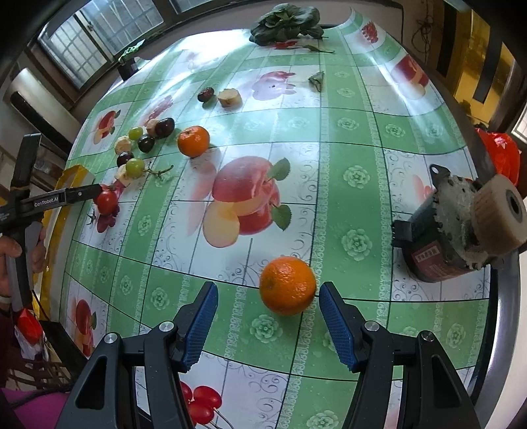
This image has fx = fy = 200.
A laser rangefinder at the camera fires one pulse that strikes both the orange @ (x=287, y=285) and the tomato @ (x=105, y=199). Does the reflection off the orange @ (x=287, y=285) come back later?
no
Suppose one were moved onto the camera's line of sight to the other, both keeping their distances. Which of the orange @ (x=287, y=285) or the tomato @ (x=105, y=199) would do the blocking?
the orange
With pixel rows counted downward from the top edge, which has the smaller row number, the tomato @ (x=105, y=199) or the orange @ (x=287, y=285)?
the tomato
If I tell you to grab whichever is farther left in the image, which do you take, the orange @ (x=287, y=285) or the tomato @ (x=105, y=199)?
the tomato
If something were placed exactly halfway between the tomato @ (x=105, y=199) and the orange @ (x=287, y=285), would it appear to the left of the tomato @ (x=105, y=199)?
no
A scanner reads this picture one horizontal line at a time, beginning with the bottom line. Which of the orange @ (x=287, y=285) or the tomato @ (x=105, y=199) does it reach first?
the orange
